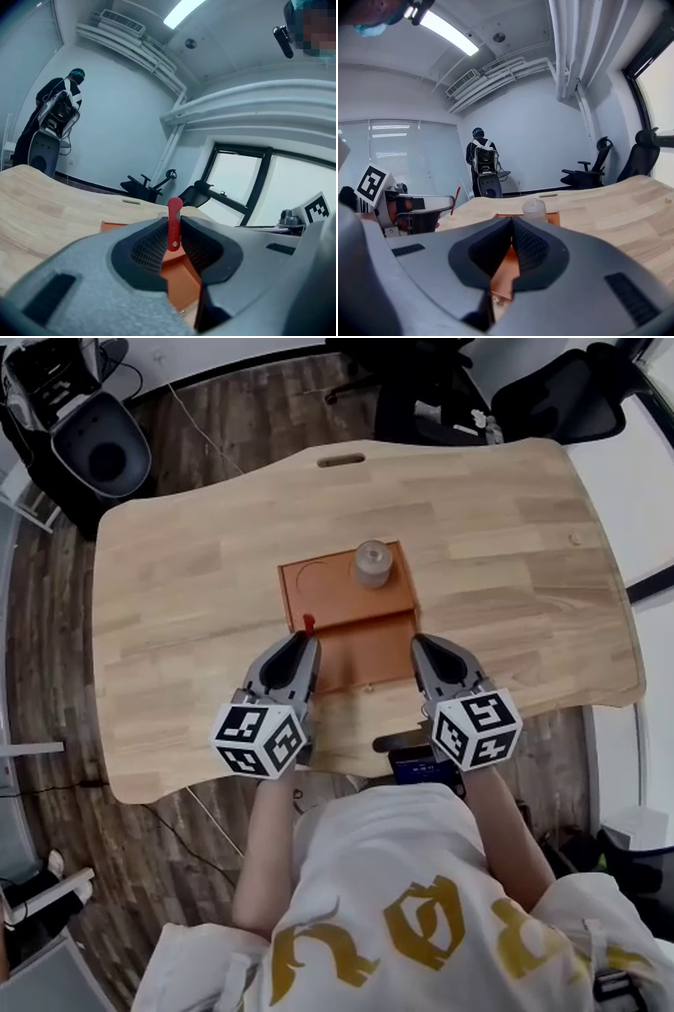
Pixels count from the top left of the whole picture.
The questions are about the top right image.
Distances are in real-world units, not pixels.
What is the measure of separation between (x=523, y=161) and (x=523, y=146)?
0.347 metres

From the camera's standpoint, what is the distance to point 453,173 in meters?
2.413

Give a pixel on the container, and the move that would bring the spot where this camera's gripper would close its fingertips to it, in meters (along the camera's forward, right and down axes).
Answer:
[534,208], offset (0.142, 0.077, 0.058)

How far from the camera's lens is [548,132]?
74.64 inches

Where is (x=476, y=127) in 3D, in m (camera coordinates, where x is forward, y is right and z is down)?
(2.613, -0.823, -1.144)

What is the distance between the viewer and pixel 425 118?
6.114 ft

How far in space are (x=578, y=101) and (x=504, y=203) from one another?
6.617ft

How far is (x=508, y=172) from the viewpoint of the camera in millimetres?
2136

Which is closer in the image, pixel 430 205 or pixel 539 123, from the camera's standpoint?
pixel 430 205

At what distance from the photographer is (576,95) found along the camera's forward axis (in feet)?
4.184

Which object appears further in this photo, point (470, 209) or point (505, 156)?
point (505, 156)

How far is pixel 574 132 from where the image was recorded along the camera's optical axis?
1669 millimetres

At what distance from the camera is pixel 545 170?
2082 mm

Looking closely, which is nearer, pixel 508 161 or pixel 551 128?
pixel 551 128

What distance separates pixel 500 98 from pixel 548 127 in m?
1.405

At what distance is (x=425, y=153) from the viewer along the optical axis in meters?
1.864

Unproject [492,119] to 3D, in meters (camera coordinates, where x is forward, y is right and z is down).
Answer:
(2.382, -0.335, -1.232)

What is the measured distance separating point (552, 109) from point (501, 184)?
2159 mm
